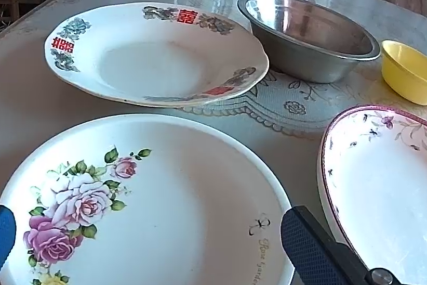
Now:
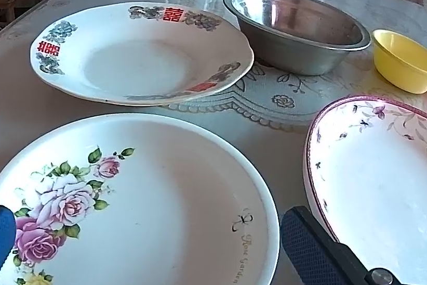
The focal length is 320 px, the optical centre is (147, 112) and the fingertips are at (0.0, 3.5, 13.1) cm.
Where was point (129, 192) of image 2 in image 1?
[146, 194]
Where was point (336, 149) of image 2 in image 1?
[347, 157]
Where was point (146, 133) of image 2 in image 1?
[163, 134]
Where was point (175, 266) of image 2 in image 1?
[194, 269]
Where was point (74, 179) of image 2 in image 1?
[90, 178]
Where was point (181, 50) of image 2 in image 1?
[195, 52]
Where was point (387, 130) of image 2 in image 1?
[395, 140]
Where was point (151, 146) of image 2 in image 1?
[169, 148]
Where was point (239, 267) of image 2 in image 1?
[257, 271]
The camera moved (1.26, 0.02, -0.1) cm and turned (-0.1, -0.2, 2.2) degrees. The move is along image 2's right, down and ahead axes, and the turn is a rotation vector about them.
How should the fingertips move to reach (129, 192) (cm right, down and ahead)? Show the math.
Same point in image 1: (146, 194)
Lens distortion: small
With the camera's turn undone = (146, 194) rotated by (0.1, 0.2, -2.2) degrees = (150, 193)
Parallax in x = 150 - 129 = 21 px
Pixels from centre = 150 - 147 = 3 px
Depth = (focal length · move right - pixels from centre · move ahead) / parallax = (320 · 1.26 - 3 · (-0.1)) / 21 = (403.2 - (-0.3)) / 21 = 403.5 / 21 = 19.2 cm
Right of the camera = (x - centre x) · depth / focal length = (129 - 147) · 19.2 / 320 = -1.1 cm
Down from the camera = (y - centre y) · depth / focal length = (192 - 112) · 19.2 / 320 = 4.8 cm
From the fingertips = (right, down, depth) - fingertips = (-1.1, 4.8, 19.2) - (0.0, 3.5, 13.1) = (-1.1, 1.3, 6.1) cm
Is that point where the fingertips would close? no
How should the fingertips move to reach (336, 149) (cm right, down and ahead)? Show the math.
Same point in image 1: (347, 157)
Lens distortion: too large to triangulate
Depth ≈ 21.0 cm
Right of the camera ≈ 14.2 cm
Down from the camera ≈ 2.8 cm
From the fingertips = (right, down, depth) - fingertips = (14.2, 2.8, 21.0) - (0.0, 3.5, 13.1) = (14.2, -0.7, 7.9) cm
Is that point where the fingertips would close? no
